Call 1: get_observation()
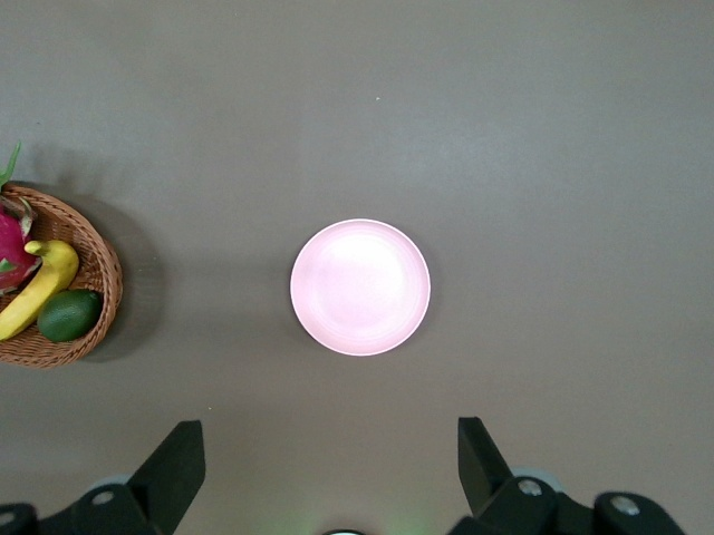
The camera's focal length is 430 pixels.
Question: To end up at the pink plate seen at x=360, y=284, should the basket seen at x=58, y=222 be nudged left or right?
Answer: Right.

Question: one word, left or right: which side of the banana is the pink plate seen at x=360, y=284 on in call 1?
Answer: Right.

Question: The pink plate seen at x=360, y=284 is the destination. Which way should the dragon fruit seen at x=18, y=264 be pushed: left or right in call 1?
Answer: Right.

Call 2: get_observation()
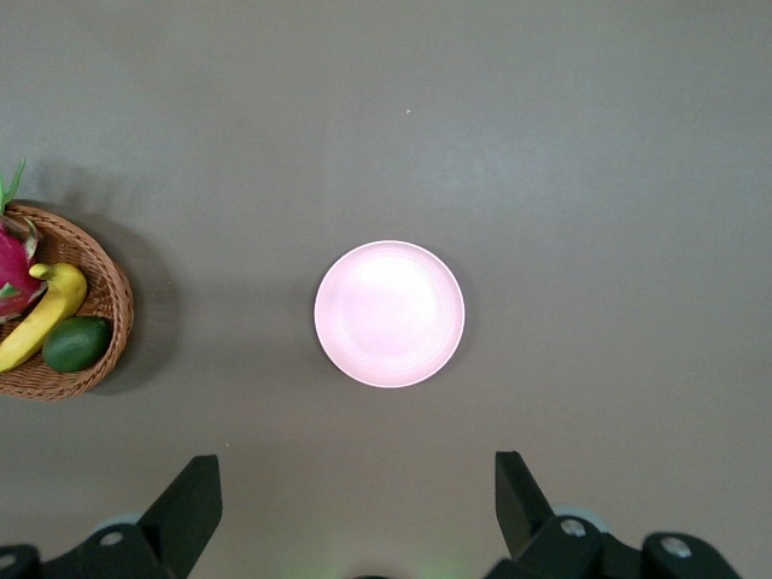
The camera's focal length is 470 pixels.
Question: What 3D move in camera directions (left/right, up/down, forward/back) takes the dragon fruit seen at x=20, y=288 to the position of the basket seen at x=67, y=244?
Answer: Right: 0.031m / up: 0.059m / forward: 0.041m.

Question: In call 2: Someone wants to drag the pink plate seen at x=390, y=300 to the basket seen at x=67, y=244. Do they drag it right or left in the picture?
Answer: Left.

